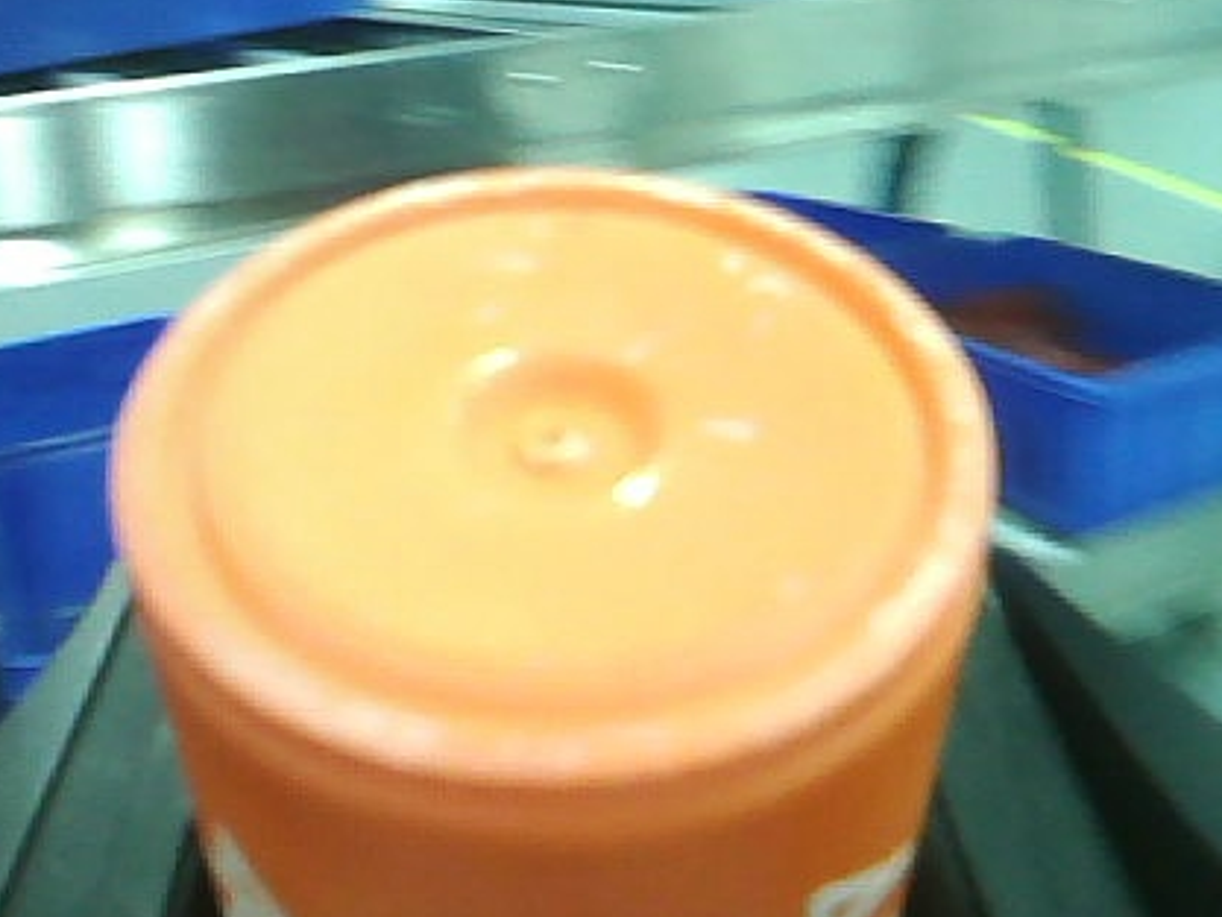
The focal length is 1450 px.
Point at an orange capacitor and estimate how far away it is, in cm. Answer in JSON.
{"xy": [549, 487], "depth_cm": 7.8}
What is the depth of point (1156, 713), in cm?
8.5
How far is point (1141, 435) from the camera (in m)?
2.006
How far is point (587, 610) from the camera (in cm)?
7.3
